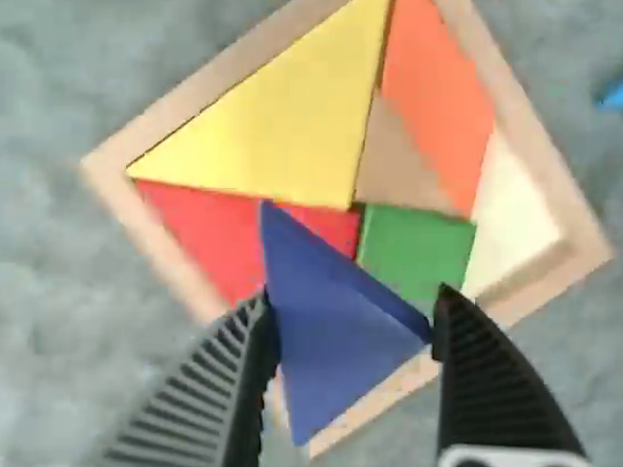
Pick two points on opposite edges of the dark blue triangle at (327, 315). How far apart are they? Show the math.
True size ~ 2.9 cm
Edges: (277, 325), (405, 302)
Size in pixels = sqrt((405 - 277)**2 + (325 - 302)**2) = 130 px
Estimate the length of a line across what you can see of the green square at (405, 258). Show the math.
True size ~ 3.4 cm
Edges: (358, 248), (465, 272)
Size in pixels = sqrt((465 - 358)**2 + (272 - 248)**2) = 110 px
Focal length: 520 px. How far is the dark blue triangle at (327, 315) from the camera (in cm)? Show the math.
Depth = focal length * true size / size in pixels = 520 * 2.9 / 130 = 11.6 cm
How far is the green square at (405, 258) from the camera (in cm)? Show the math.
Depth = focal length * true size / size in pixels = 520 * 3.4 / 110 = 16.1 cm
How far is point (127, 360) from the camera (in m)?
0.176
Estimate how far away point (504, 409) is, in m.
0.088
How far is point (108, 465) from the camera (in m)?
0.077
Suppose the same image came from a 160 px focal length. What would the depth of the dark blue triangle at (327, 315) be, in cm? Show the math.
Depth = focal length * true size / size in pixels = 160 * 2.9 / 130 = 3.6 cm
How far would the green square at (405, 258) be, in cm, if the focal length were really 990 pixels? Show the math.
Depth = focal length * true size / size in pixels = 990 * 3.4 / 110 = 30.6 cm
